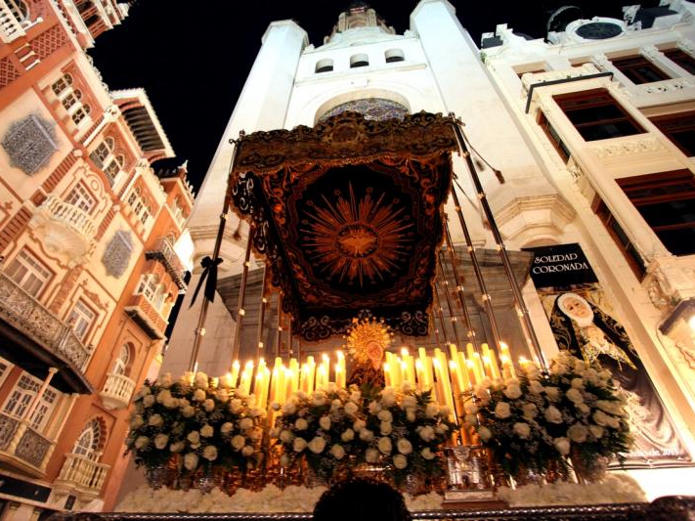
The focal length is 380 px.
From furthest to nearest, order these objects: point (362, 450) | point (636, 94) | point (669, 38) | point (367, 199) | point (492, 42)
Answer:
point (492, 42) → point (669, 38) → point (636, 94) → point (367, 199) → point (362, 450)

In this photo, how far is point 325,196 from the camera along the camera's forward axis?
576 cm

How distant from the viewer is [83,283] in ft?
47.5

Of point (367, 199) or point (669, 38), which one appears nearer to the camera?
point (367, 199)

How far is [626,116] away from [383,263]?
7.91 metres

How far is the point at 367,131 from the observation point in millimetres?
5176

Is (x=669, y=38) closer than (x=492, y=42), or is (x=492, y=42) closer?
(x=669, y=38)

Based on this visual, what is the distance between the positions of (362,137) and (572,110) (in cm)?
803

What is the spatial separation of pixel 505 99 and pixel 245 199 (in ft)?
34.2

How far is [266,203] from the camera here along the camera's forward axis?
5787 mm

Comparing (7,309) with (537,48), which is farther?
(537,48)

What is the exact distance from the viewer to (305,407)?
3137 mm

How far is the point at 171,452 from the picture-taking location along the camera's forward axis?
2.99m

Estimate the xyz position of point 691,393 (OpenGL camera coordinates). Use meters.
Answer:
(4.78, -1.84, -5.30)

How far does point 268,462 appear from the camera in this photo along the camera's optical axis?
126 inches

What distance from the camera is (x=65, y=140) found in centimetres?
1438

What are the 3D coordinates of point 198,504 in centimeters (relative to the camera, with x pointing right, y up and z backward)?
(-113, -186, -291)

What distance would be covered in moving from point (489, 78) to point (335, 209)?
10704mm

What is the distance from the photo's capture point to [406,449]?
2798 mm

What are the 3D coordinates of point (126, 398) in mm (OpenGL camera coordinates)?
(-8945, -5577, -15435)

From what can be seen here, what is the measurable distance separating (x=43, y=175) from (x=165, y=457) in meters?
14.4

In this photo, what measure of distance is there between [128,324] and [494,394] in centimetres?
1768

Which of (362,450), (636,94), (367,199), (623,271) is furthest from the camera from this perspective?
(636,94)
